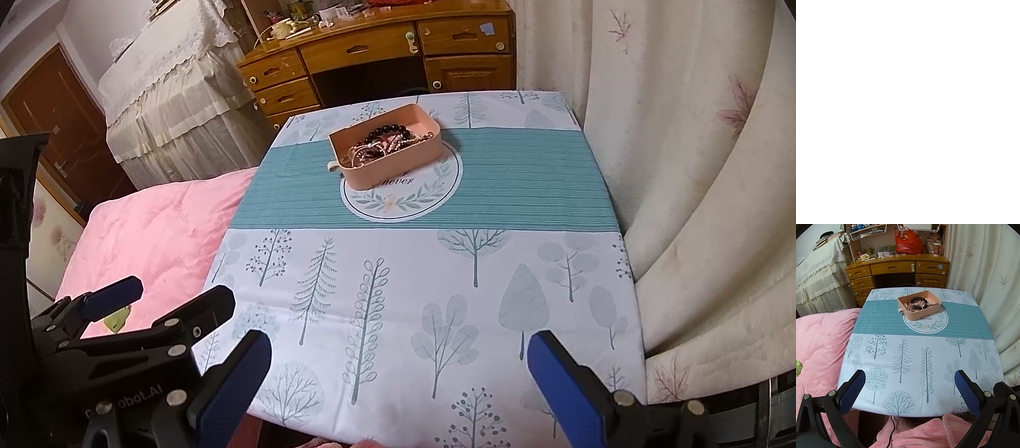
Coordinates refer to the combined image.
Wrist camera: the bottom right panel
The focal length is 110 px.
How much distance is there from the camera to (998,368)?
305mm

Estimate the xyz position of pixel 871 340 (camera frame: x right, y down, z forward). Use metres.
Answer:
(-0.148, 0.017, 0.409)

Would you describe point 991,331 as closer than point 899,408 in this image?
No

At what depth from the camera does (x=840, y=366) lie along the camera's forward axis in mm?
504

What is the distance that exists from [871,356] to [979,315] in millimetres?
565

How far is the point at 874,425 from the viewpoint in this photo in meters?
0.678

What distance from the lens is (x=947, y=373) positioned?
0.322m

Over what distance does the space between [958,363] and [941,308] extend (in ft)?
0.936

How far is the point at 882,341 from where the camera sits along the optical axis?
0.404 metres

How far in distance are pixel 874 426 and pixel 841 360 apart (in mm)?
708

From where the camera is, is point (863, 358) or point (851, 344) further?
point (851, 344)

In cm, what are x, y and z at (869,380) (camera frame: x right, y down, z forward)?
(-13.2, 14.8, 31.9)

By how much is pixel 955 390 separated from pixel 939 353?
0.144 m

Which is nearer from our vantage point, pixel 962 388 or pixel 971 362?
pixel 962 388

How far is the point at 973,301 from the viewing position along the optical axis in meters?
0.535

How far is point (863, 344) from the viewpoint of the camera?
0.399 meters

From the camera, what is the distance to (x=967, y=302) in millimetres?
529
